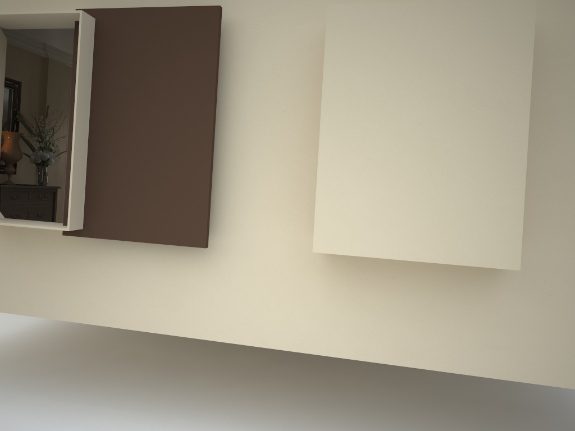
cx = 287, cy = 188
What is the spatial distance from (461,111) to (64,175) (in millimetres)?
5111

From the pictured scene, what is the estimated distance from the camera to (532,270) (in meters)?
2.73

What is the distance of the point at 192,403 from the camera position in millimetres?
3848

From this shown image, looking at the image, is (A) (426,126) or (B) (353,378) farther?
(B) (353,378)

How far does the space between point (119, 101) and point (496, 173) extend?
2263 millimetres

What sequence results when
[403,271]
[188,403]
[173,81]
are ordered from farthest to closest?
[188,403]
[173,81]
[403,271]

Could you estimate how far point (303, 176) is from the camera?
3.01 metres

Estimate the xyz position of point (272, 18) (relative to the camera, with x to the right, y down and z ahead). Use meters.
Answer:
(-0.10, -1.05, 3.07)

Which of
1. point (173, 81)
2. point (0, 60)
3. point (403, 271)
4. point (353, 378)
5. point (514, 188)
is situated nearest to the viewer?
point (514, 188)

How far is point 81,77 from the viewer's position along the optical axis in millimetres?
3092

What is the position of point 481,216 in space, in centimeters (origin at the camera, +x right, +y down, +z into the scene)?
(98, 14, 252)

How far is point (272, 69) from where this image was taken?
306cm

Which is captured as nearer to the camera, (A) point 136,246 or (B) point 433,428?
(A) point 136,246

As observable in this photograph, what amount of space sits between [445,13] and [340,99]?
69cm

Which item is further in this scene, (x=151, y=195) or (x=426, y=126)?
(x=151, y=195)

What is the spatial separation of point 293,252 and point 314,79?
1052mm

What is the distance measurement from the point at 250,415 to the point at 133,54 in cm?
269

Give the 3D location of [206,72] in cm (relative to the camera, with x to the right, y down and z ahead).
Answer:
(-49, -71, 302)

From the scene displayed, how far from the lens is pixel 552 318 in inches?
106

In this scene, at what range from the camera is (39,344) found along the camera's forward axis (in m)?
4.95

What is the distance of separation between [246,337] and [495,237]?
5.18 feet

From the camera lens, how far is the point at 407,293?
287cm

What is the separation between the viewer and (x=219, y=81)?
124 inches
